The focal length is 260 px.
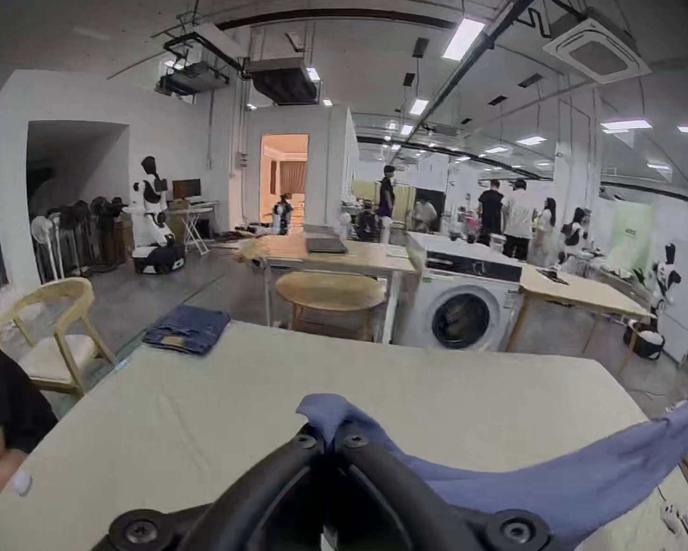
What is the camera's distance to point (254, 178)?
5.866 metres

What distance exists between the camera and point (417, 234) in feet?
5.637

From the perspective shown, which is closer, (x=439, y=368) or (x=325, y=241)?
(x=439, y=368)

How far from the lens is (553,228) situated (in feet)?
11.458

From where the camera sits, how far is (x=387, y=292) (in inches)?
64.18

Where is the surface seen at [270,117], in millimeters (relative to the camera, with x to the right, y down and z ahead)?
(-1630, -3765, 5426)

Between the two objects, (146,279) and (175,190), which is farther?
(175,190)

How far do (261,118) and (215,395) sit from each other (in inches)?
256.57

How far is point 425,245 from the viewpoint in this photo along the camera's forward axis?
1.343m

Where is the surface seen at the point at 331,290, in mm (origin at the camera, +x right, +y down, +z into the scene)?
(-84, 99, 1737)

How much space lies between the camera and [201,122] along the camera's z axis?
4.755 meters

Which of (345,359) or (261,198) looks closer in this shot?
(345,359)

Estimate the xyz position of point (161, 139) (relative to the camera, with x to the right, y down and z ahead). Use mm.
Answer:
(-3320, -2684, 3799)

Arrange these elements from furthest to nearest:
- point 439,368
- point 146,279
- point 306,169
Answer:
point 306,169 → point 146,279 → point 439,368

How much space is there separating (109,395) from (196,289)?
2.473m

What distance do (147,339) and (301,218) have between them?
5944mm

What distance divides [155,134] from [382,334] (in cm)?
511.1

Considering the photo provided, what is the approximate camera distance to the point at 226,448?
16.94 inches

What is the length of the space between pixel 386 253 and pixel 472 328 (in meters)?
0.667

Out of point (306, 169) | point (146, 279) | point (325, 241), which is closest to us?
point (325, 241)

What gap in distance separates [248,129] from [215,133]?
0.893 meters

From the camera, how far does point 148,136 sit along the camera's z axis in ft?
11.338

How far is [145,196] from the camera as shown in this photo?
102.33 inches
